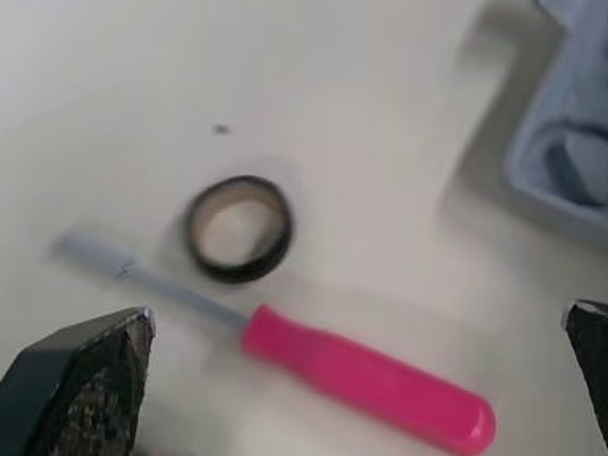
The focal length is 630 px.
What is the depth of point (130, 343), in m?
0.095
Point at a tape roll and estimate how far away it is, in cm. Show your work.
Location: (240, 191)
Endpoints: (187, 247), (291, 213)
Span in pixels = sqrt((291 - 187)^2 + (247 - 213)^2) = 109 px
True span ≈ 4.0 cm
Distance = focal length * true span / span in pixels = 630 * 4.0 / 109 = 23.1 cm
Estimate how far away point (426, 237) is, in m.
0.224
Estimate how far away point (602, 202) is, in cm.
21.6
